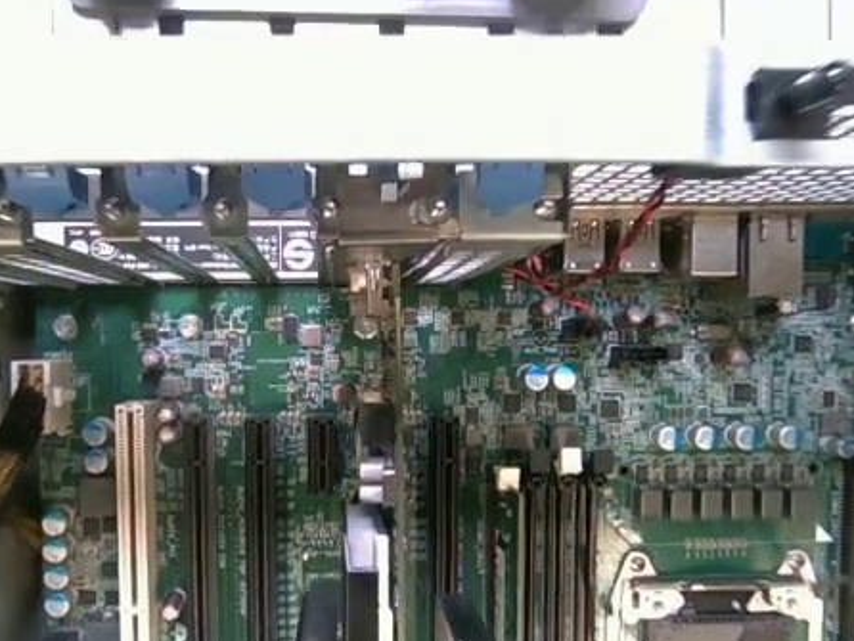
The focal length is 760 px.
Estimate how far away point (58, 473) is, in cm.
25.3
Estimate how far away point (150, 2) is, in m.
0.26
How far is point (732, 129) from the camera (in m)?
0.10
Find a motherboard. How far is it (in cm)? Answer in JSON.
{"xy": [625, 462], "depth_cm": 25.6}
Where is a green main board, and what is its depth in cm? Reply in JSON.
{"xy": [276, 353], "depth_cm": 25.3}
